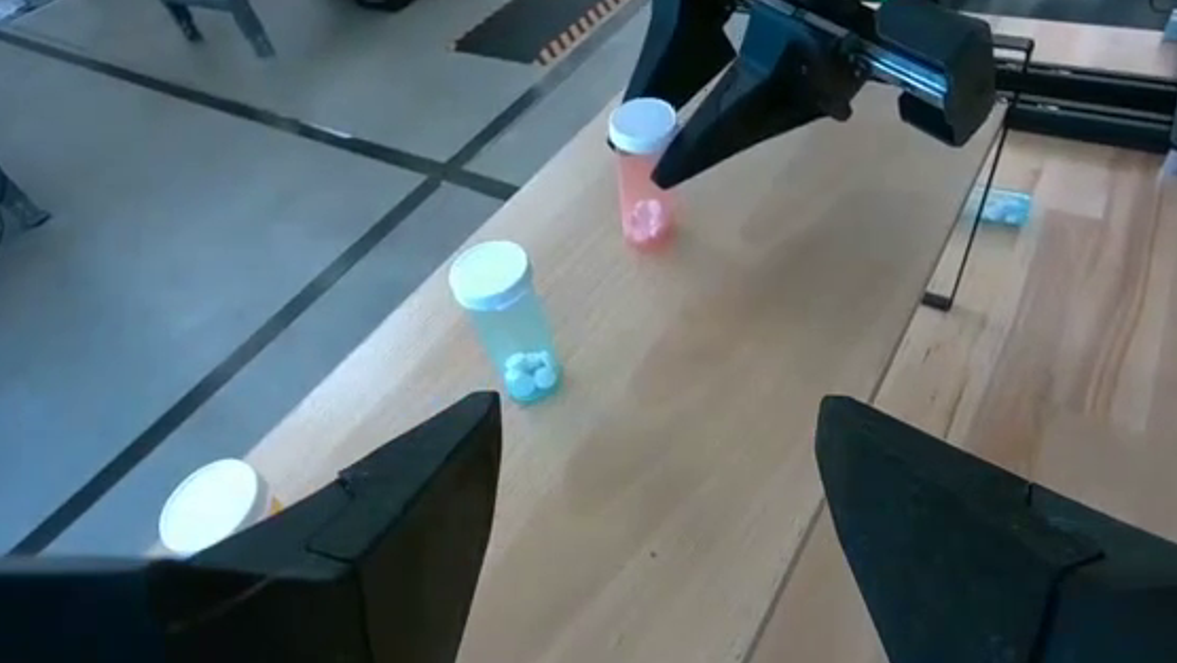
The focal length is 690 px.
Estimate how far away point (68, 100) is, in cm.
300.9
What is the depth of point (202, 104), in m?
2.80
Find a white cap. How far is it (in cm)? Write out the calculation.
Position in the image: (644, 115)
Edges: (610, 126), (676, 126)
Size in the image = 676 - 610 = 66 px
Real size ≈ 2.6 cm
Distance = focal length * real size / size in the image = 690 * 2.6 / 66 = 27.2 cm
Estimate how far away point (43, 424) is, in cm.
168.1
